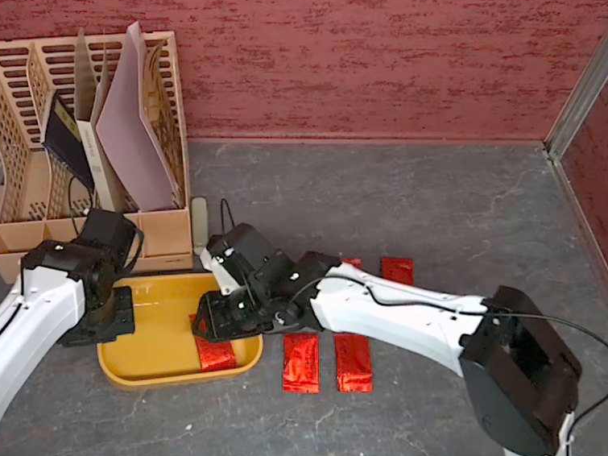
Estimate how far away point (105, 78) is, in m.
0.91
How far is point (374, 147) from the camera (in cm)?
122.8
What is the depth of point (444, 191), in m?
1.16
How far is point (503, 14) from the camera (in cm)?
103.6
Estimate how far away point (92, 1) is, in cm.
101.7
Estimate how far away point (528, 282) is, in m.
1.03
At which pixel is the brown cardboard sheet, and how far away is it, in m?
(83, 59), 1.019 m
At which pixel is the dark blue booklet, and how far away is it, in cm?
(60, 139), 99.9 cm
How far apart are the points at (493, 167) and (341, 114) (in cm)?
33.1
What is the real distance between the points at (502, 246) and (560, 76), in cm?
36.4
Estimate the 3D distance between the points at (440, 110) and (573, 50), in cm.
26.2
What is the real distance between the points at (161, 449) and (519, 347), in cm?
53.0
